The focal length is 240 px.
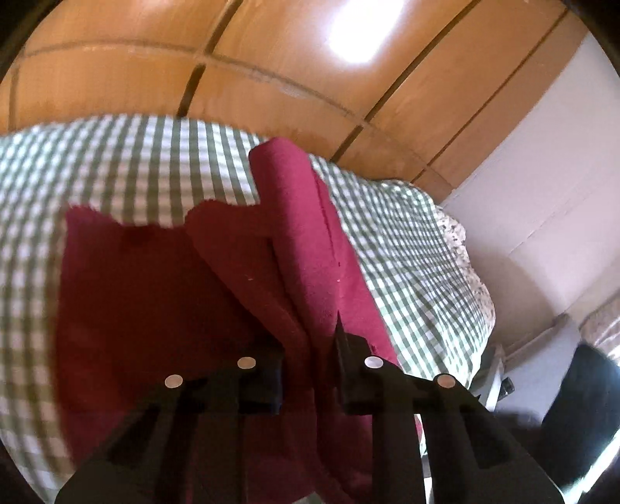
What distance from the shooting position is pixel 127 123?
241mm

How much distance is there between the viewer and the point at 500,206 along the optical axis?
0.820 metres

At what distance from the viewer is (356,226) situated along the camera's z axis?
434 mm

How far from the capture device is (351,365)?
0.260ft

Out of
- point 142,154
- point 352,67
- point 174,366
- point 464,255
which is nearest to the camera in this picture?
point 174,366

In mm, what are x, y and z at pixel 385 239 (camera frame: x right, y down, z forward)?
(158, -43, 481)

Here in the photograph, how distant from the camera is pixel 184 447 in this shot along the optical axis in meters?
0.043

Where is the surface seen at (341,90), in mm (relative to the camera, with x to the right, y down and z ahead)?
(67, -352, 404)

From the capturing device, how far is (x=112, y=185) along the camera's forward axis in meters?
0.196

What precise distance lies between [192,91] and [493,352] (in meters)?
1.190

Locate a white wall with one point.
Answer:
(543, 175)

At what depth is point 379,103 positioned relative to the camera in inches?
18.07

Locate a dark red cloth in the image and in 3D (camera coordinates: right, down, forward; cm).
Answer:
[155,310], at (-11.8, 3.9, 15.3)

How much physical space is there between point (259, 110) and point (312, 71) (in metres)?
0.127

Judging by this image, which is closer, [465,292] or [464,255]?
[465,292]

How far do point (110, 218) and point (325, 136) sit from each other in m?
0.475

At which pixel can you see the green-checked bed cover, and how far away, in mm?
(116, 163), 209 mm

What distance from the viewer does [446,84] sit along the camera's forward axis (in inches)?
17.20

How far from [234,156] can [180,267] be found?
0.229 metres

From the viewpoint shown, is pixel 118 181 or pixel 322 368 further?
pixel 118 181
